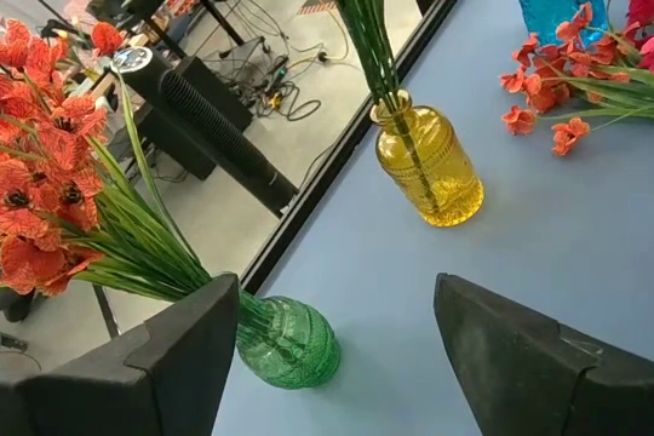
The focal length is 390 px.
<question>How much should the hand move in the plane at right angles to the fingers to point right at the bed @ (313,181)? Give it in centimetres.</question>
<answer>not in the image</answer>
